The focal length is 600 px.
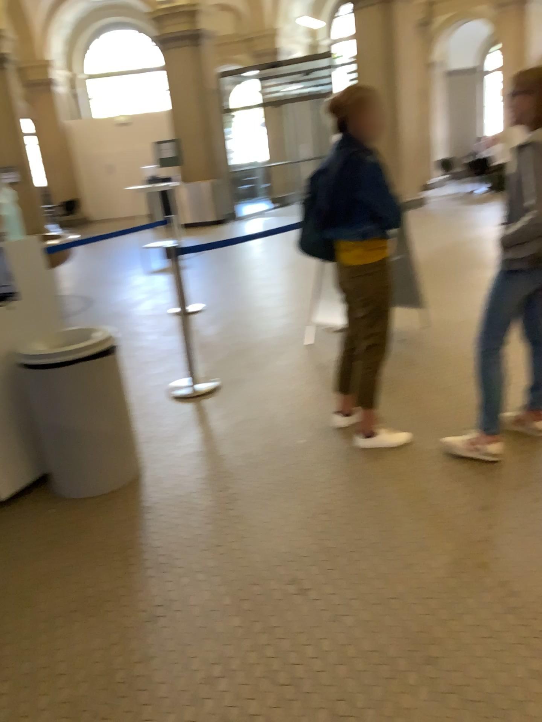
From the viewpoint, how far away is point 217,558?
2309 millimetres

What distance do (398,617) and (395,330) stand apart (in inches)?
121

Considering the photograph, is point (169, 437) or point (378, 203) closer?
point (378, 203)

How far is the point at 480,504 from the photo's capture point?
244cm

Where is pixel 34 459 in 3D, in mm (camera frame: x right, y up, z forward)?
(-1185, -502, 3004)

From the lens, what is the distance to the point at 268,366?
4.31 m

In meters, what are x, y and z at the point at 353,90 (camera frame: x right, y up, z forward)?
(0.35, 1.15, 2.59)

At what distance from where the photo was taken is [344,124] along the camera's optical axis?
8.53ft

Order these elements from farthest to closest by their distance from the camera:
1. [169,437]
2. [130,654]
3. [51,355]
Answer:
[169,437] > [51,355] > [130,654]

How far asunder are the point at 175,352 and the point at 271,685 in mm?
3270

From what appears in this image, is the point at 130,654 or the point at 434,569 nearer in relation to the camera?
the point at 130,654

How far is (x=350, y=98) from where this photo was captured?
8.43ft

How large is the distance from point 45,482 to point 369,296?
185 centimetres

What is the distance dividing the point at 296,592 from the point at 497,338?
56.4 inches

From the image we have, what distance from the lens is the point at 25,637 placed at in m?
2.02

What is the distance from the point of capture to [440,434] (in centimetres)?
306

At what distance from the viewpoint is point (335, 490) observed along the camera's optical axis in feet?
8.75

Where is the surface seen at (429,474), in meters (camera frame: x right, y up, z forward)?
(0.70, -0.52, 2.71)

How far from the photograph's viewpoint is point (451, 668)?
5.64 ft

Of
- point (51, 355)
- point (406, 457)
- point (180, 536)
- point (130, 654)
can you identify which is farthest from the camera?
point (406, 457)

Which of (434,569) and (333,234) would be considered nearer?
(434,569)

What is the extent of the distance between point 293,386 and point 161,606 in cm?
201

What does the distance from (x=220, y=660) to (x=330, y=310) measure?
3449 mm
